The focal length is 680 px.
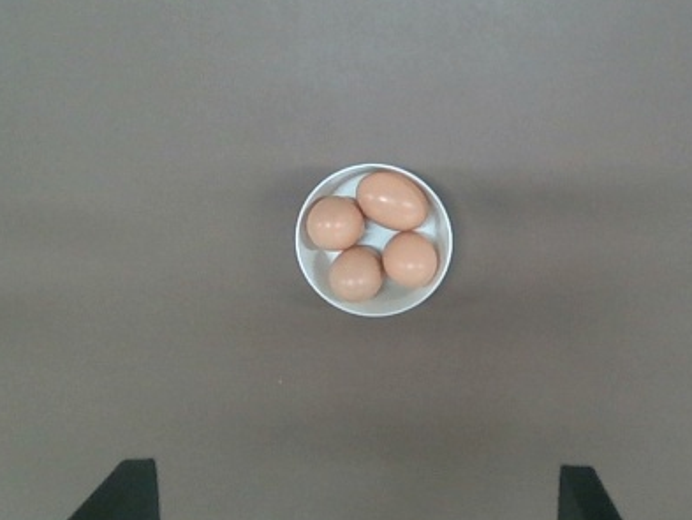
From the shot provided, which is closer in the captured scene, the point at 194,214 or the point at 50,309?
the point at 194,214

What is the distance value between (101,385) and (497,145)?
0.40 m

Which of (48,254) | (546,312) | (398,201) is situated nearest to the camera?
(398,201)

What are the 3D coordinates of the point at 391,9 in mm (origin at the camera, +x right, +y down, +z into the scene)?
(35, -192, 514)

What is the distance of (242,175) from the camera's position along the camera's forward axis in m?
0.56

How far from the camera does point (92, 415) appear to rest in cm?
63.9

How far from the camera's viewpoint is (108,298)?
60.7 centimetres

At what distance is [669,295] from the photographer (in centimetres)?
54.5

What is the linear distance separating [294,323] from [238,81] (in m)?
0.20

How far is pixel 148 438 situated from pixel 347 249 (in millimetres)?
267

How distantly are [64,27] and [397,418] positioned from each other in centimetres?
42.3

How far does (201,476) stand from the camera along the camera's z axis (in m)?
0.64

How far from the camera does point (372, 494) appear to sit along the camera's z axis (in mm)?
628

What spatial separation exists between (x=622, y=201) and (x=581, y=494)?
448 mm

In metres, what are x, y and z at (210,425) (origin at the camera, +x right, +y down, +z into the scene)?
(-0.120, 0.147, 0.628)

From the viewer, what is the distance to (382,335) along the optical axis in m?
0.59

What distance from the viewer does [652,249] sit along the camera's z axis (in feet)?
1.76

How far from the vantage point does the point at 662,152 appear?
515 mm

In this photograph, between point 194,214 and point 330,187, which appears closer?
point 330,187

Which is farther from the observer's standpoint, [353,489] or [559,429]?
[353,489]

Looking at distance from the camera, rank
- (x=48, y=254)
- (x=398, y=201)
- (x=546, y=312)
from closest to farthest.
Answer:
(x=398, y=201) < (x=546, y=312) < (x=48, y=254)

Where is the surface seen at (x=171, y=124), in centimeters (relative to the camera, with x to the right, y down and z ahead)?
(-13.9, -11.0, 55.9)

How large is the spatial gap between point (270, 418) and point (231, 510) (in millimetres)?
103
